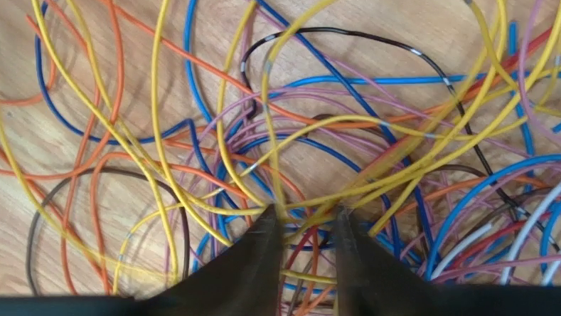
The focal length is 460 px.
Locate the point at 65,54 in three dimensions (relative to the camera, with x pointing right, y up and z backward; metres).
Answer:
(-0.082, 0.040, -0.181)

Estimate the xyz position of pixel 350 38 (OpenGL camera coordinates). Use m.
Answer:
(0.023, 0.039, -0.149)

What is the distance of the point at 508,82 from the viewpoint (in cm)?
13.5

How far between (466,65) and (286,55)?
0.192ft

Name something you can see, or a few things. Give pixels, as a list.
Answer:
- cables [392,154]

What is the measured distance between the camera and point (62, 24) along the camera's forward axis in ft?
0.585

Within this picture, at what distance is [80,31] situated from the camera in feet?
0.580

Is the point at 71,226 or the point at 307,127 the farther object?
the point at 71,226

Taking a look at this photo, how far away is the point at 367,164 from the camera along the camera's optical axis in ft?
0.504

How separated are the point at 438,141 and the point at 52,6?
0.489 ft

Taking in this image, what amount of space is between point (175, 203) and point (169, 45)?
0.060 m

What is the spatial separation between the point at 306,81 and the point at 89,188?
0.333ft

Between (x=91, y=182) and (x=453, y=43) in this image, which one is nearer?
(x=453, y=43)

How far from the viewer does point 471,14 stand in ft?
0.453

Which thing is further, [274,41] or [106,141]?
[106,141]

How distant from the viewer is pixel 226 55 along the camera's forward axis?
0.163 meters

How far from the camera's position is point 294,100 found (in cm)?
15.8

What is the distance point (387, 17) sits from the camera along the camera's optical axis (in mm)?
145
